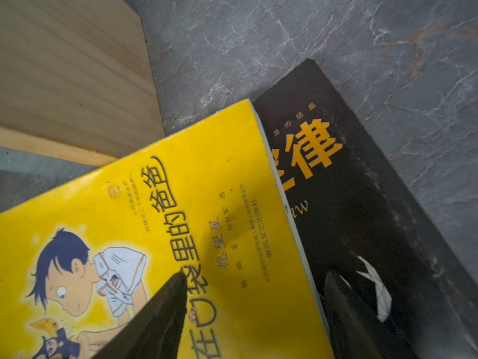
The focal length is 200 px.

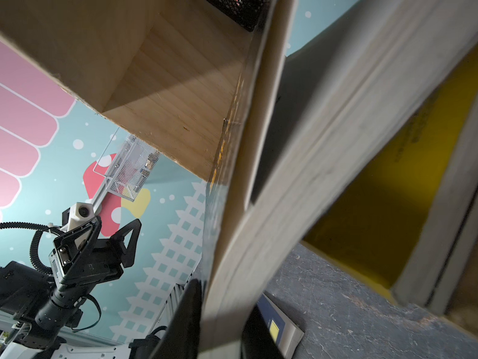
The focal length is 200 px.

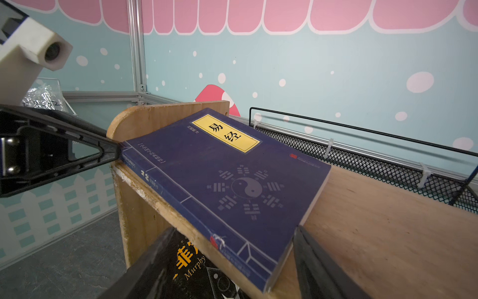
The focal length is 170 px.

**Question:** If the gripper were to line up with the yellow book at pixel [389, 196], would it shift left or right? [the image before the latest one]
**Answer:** My answer: right.

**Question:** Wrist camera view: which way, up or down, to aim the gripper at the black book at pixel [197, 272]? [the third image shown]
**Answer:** Needs to go down.

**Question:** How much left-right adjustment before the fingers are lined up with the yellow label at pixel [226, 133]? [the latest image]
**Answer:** 8 mm to the left or so.

